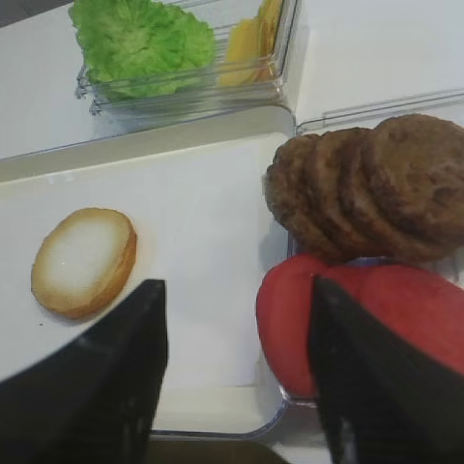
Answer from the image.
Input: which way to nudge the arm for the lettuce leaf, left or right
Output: Left
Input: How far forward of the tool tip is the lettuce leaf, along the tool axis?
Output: 0.390 metres
